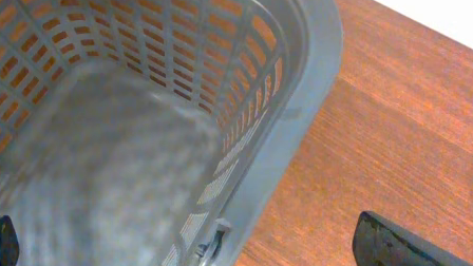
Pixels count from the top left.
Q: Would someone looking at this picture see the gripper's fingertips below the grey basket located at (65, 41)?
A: Yes.
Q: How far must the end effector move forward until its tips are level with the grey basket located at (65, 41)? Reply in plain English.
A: Estimated 0.346 m.
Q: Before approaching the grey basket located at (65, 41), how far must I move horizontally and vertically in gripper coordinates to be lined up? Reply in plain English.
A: The gripper should go 0.151 m to the left and 0.036 m down.
